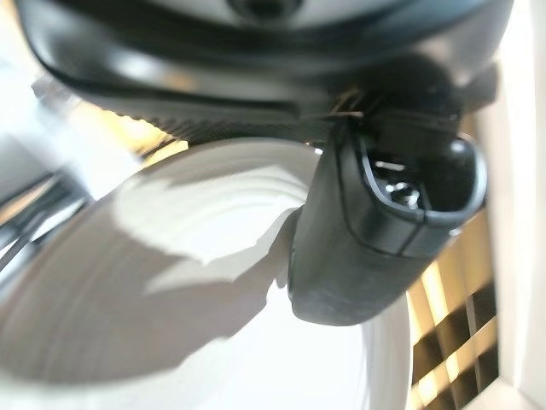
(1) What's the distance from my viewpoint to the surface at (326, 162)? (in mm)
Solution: 69
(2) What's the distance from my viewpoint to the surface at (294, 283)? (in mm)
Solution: 94
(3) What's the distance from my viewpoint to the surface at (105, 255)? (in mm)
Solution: 98
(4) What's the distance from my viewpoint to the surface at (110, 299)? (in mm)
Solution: 104
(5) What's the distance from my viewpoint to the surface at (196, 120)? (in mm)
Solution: 73
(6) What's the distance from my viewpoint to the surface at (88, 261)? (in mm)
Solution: 94
